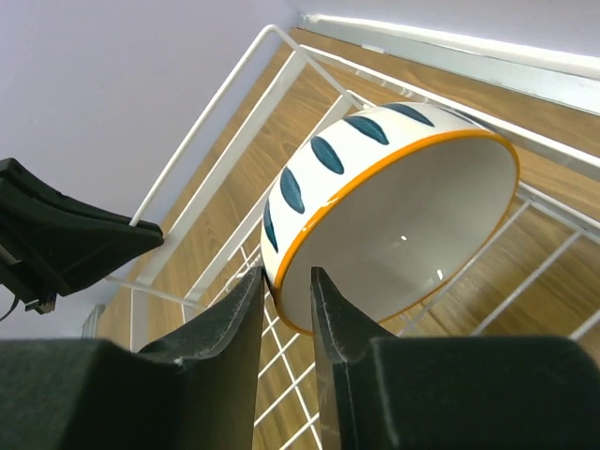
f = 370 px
Operator: To pick up the white bowl, how wide is it across? A rough figure will do.
Robot: Just about 10 centimeters.
Operator: I'd like the distance from the camera to the white bowl. A rough figure will do.
Robot: Looks like 18 centimeters.
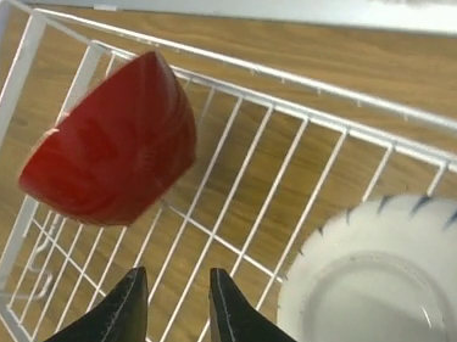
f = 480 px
Operator: I'd like the distance from the camera to the dish rack. A rough figure will do.
Robot: Looks like 32 centimeters.
